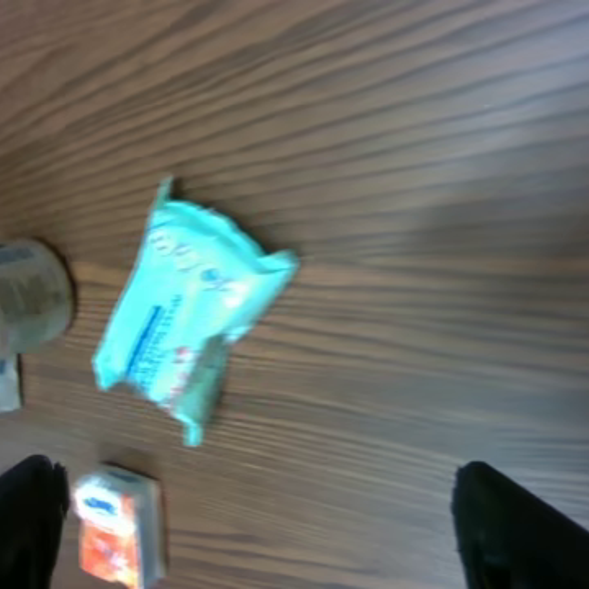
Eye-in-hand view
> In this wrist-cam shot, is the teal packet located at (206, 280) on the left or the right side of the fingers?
Left.
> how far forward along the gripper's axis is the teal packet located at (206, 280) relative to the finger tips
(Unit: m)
Approx. 0.155 metres.
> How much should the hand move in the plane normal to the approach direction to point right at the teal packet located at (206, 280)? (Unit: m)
Left 0.030 metres; down 0.026 metres.
